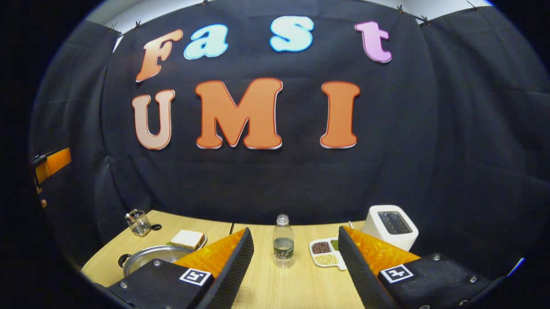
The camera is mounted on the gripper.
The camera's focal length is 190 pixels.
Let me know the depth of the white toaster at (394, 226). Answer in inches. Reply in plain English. The range from the camera to the white toaster at (394, 226) is 15.2 in.
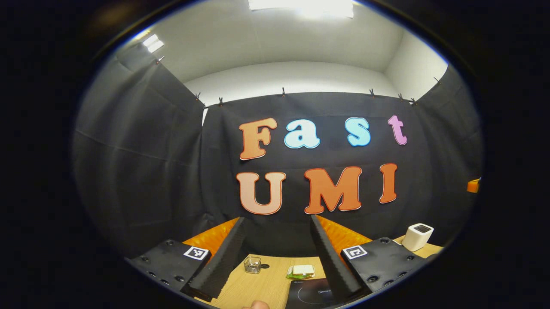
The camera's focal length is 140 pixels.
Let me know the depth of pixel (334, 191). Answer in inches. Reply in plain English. The range from the camera to pixel (334, 191) is 28.8 in.
